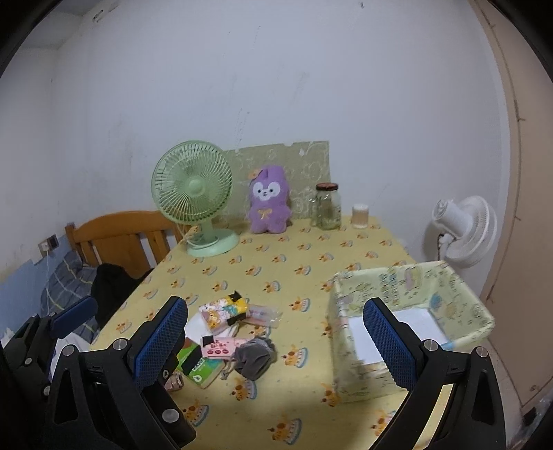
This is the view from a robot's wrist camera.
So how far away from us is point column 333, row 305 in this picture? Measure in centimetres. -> Looks like 26.5 cm.
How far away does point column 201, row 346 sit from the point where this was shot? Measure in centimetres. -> Estimated at 26.5 cm.
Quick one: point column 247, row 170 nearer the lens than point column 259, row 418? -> Nope
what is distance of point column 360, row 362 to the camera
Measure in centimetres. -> Close to 15.5 cm.
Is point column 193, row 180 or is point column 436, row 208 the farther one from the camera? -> My answer is point column 436, row 208.
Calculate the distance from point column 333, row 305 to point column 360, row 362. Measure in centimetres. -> Roughly 11.2 cm.
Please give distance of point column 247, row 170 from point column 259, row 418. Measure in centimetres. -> Roughly 70.9 cm in a straight line.
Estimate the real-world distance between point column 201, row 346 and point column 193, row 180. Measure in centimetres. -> About 36.4 cm.
